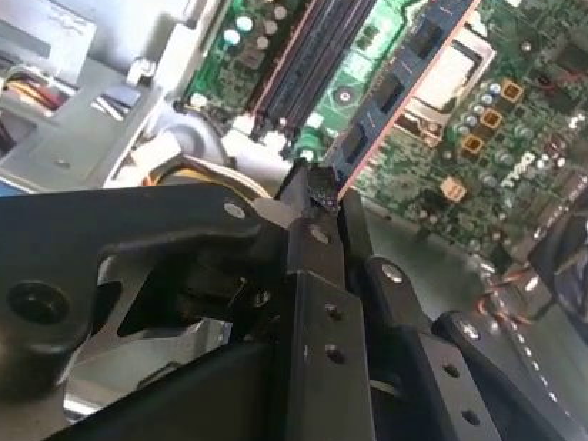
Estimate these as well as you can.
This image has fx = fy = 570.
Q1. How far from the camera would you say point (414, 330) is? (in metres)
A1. approx. 0.099 meters

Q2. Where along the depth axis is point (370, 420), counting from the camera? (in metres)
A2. approx. 0.073 meters

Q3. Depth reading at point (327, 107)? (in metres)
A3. approx. 0.335 meters

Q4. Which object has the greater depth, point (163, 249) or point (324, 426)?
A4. point (163, 249)

